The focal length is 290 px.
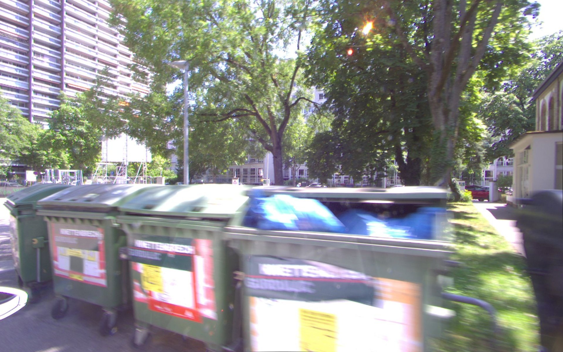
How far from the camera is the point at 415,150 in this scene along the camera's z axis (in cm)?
1573

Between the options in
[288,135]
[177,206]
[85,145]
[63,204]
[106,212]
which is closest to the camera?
[177,206]

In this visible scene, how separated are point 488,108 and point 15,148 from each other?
5245 cm

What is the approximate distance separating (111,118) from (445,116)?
37.5 ft

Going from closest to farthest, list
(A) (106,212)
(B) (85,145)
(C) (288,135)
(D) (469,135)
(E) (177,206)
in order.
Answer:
1. (E) (177,206)
2. (A) (106,212)
3. (D) (469,135)
4. (C) (288,135)
5. (B) (85,145)

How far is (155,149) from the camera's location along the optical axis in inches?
581

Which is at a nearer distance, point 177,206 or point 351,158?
point 177,206

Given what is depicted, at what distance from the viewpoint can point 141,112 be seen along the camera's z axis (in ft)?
37.8

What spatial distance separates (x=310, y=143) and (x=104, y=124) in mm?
12928

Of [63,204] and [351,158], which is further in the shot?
[351,158]

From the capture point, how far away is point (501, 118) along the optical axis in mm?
26931

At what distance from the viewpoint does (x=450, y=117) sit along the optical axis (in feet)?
29.9

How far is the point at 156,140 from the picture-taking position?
515 inches

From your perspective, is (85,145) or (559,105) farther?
(85,145)

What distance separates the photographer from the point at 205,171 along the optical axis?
178ft

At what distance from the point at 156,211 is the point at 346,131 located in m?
16.6

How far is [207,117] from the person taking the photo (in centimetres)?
1348

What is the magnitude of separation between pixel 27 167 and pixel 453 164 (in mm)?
78786

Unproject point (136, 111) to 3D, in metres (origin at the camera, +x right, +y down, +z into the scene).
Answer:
(-5.57, -2.55, 11.02)

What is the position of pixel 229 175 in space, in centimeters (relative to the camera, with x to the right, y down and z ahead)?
(-1144, -115, 6303)

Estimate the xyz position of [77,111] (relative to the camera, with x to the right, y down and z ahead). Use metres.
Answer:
(-22.22, -7.33, 31.29)

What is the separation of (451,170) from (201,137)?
469 inches

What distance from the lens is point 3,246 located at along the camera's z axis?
7066mm
